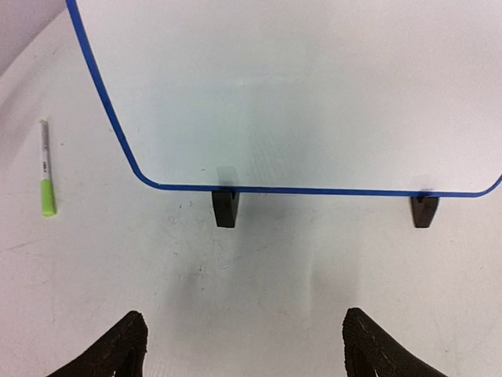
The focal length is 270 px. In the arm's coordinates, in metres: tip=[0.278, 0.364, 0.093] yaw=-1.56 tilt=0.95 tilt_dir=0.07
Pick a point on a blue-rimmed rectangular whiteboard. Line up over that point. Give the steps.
Blue-rimmed rectangular whiteboard: at (369, 97)
Where the gripper would land: (260, 322)
Offset right in the picture ≈ 0.067 m
Offset up in the picture ≈ 0.105 m
Picture right, in the arm's axes = (cos(yaw), sin(yaw)) = (cos(-1.56), sin(-1.56)) = (0.011, -1.000)
Picture up, in the arm's axes = (-sin(yaw), cos(yaw)) = (1.000, 0.011)
Move = offset right · picture right + offset up · picture up = 0.067 · (0.011, -1.000) + 0.105 · (1.000, 0.011) = (0.106, -0.066) m
Target = tip + move = (0.278, 0.364) + (0.106, -0.066) = (0.384, 0.298) m
Length of the move = √(0.106² + (-0.066)²) = 0.125 m
Lined up before moving (within 0.02 m)? 0.125 ≥ 0.02, so no
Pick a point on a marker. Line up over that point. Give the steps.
Marker: at (48, 190)
Where the gripper would land: (260, 322)
Offset right in the picture ≈ -0.217 m
Offset up in the picture ≈ 0.110 m
Picture right, in the arm's axes = (cos(yaw), sin(yaw)) = (cos(-1.56), sin(-1.56)) = (0.011, -1.000)
Picture up, in the arm's axes = (-sin(yaw), cos(yaw)) = (1.000, 0.011)
Move = offset right · picture right + offset up · picture up = -0.217 · (0.011, -1.000) + 0.110 · (1.000, 0.011) = (0.108, 0.218) m
Target = tip + move = (0.278, 0.364) + (0.108, 0.218) = (0.386, 0.582) m
Length of the move = √(0.108² + 0.218²) = 0.243 m
Lined up before moving (within 0.02 m)? 0.243 ≥ 0.02, so no
